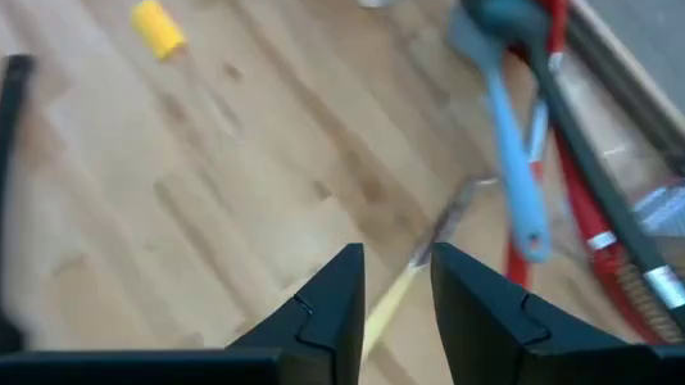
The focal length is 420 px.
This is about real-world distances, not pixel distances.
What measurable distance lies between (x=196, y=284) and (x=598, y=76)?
1.402 ft

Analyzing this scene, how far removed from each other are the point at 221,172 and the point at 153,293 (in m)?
0.128

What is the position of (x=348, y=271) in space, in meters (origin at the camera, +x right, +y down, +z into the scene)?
(0.001, 0.016, 0.087)

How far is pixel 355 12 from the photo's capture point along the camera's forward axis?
40.9 cm

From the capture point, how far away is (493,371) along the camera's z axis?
69mm

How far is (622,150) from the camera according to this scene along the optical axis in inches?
15.01

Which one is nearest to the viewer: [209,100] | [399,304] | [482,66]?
[482,66]

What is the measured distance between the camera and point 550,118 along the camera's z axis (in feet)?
0.997

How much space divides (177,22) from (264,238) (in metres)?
0.230

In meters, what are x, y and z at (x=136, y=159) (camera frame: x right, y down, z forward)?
(-0.196, -0.031, 0.409)

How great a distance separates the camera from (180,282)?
1.299 feet

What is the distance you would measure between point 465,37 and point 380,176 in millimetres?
146

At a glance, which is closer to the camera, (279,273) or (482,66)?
(482,66)

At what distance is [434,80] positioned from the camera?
399mm

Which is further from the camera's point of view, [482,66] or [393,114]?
[393,114]

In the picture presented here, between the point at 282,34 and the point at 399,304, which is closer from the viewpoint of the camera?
the point at 399,304

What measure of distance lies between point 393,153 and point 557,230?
170 millimetres

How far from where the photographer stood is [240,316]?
390 mm

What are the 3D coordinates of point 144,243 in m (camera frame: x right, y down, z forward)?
(-0.186, 0.048, 0.401)

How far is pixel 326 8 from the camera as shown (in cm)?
41.1

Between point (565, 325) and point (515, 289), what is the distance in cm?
1.4

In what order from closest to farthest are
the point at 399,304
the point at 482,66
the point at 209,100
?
the point at 482,66 → the point at 399,304 → the point at 209,100

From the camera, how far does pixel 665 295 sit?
0.236 meters
